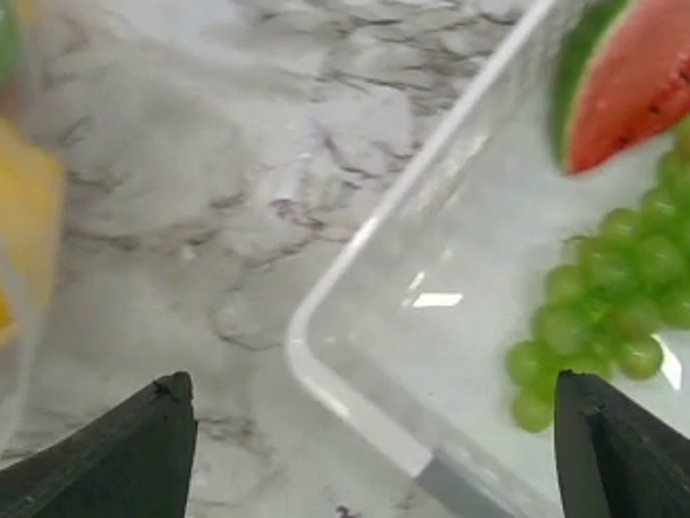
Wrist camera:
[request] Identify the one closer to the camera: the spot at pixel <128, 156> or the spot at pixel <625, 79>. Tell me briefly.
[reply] Going with the spot at pixel <625, 79>.
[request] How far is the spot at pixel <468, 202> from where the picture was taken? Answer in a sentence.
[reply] Its depth is about 14.1 inches.
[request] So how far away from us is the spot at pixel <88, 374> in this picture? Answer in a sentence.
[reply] The spot at pixel <88, 374> sits about 14.6 inches away.
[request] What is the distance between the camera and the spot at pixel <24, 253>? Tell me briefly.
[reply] Depth: 11.4 inches.
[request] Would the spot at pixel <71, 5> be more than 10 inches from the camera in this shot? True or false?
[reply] true
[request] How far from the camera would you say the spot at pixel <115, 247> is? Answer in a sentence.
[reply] I'd say 14.7 inches.
